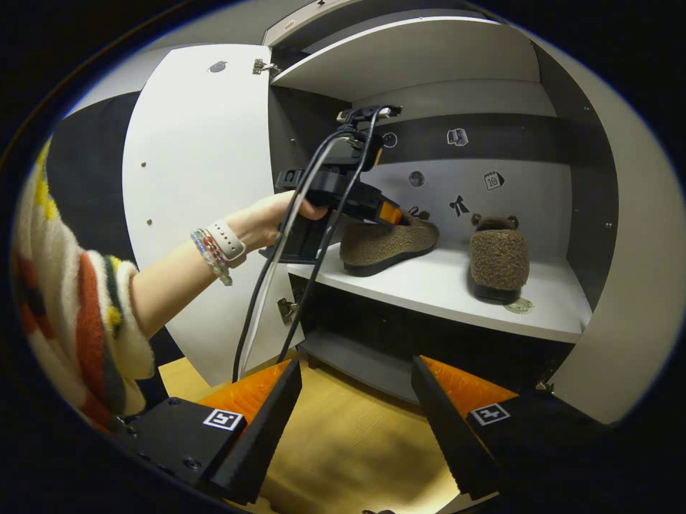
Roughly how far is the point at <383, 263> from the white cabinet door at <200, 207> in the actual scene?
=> 29.7 cm
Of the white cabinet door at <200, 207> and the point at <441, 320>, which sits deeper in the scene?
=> the point at <441, 320>
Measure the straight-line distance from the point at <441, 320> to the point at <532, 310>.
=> 31.0 cm
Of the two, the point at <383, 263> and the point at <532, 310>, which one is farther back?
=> the point at <383, 263>
